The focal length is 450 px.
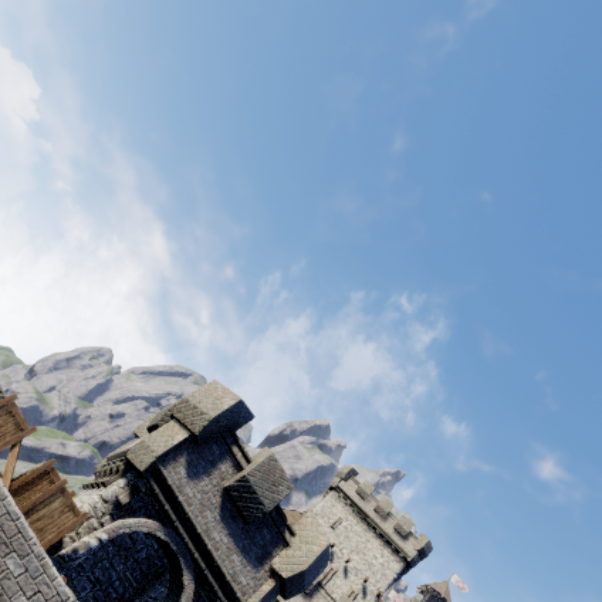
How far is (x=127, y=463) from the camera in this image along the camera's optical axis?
12.6 metres

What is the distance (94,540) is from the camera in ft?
35.6

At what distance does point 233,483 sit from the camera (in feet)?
42.1

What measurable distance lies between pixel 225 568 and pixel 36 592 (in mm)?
6616

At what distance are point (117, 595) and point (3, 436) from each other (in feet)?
25.3

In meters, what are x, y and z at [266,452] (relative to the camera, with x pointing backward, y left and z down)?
(-14.09, 1.16, 4.90)

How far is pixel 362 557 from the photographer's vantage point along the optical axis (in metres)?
42.3

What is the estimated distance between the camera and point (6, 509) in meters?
6.82

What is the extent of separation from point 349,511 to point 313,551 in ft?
117

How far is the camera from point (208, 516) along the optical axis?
12.4 m

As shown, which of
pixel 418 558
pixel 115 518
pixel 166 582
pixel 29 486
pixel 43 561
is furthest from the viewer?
pixel 418 558

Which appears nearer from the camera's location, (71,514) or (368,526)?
(71,514)

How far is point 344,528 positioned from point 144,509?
37385mm

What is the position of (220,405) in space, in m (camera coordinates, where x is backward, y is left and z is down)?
(-13.47, 2.49, 3.24)

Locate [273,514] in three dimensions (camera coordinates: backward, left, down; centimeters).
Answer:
(-1342, 89, 666)

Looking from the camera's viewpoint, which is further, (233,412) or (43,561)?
(233,412)

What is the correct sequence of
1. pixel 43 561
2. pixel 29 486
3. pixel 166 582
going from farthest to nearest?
pixel 166 582
pixel 29 486
pixel 43 561

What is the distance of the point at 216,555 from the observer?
12152 millimetres

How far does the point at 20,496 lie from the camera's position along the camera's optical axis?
10.1 metres

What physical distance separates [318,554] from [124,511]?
5.90 meters

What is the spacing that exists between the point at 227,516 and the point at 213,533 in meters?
0.62

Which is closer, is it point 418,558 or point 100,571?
point 100,571

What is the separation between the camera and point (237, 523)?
1282cm
